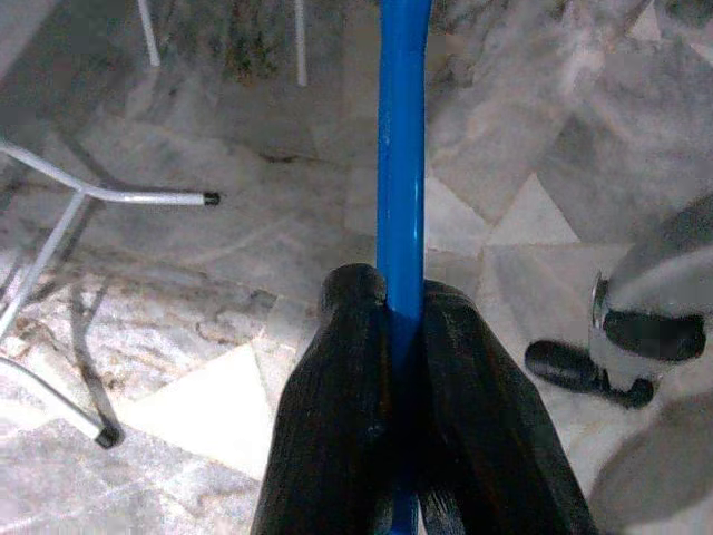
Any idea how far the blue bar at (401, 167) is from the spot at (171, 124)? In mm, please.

1050 millimeters

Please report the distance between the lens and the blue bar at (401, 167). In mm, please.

82 millimeters

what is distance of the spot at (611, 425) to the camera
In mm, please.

713 millimeters

